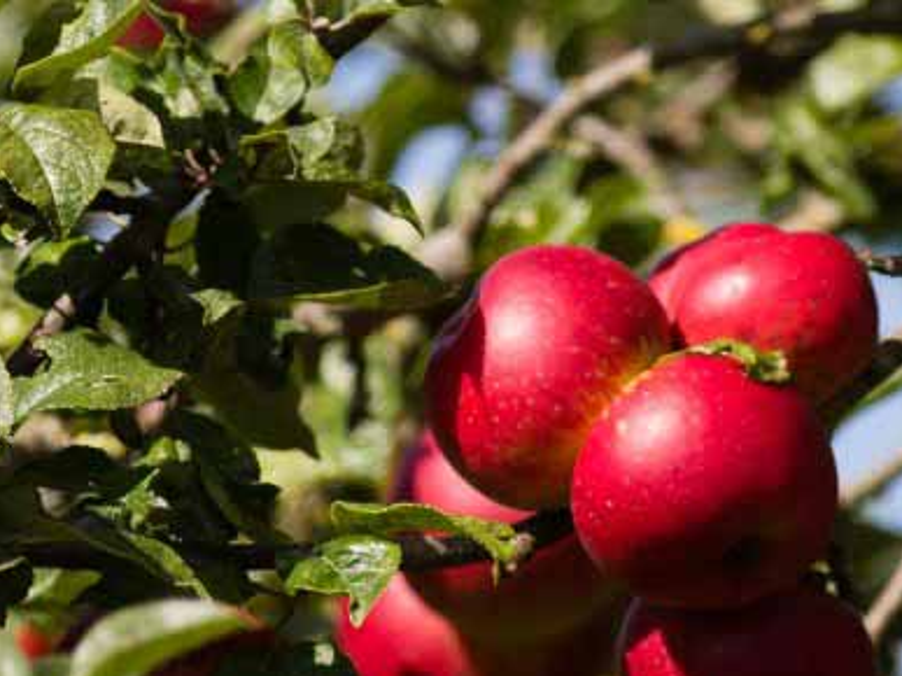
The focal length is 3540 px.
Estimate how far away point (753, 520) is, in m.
0.868
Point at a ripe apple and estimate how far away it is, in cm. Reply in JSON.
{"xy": [705, 486], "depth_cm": 85.9}
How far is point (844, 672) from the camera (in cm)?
91.2
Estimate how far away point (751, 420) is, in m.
0.869
